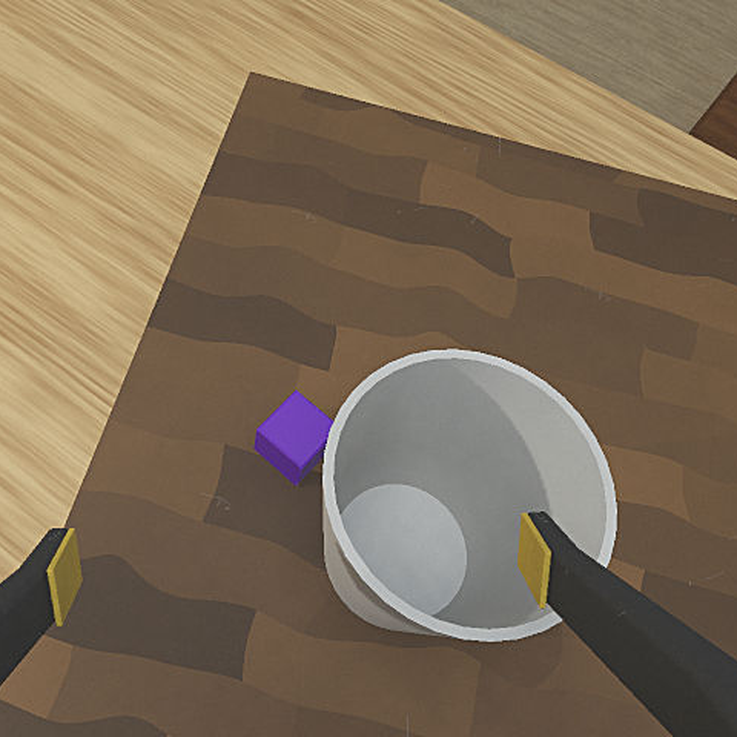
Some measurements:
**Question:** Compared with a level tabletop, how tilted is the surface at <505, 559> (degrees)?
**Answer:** 82

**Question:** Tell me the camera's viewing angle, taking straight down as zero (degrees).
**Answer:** 29

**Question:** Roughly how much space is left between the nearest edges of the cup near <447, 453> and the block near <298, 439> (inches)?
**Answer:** 0.6

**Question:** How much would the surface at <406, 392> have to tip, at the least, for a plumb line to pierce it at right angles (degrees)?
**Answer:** 82

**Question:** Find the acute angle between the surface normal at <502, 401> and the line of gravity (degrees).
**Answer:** 82

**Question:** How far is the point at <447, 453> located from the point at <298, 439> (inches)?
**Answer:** 2.2

